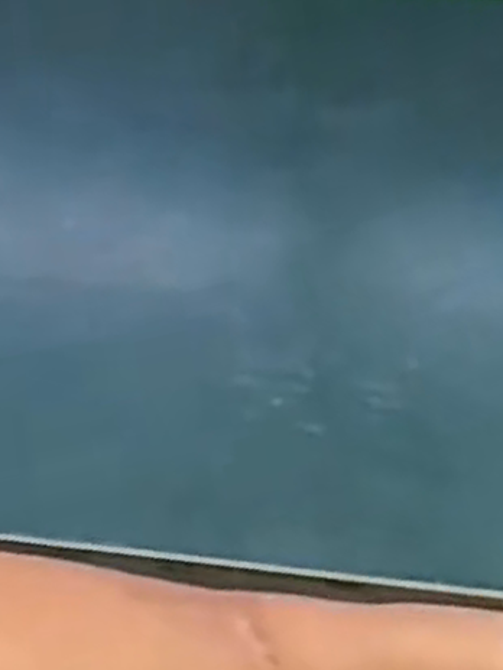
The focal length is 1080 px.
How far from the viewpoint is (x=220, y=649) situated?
0.296 metres

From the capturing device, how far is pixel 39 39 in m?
0.600

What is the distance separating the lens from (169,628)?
0.963 feet

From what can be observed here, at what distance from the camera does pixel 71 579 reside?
0.978 feet

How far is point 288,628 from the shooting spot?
304mm

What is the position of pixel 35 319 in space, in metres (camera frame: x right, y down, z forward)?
(-0.171, -0.013, 0.865)

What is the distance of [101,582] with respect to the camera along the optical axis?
0.298m

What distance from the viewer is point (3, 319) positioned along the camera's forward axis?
2.860 ft

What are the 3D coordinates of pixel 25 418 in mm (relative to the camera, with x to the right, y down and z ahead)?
(-186, 67, 905)

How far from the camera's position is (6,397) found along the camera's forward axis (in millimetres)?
898

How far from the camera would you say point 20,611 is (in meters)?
0.284

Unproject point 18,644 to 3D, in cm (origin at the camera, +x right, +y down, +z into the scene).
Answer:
(-5.8, 7.6, 27.8)
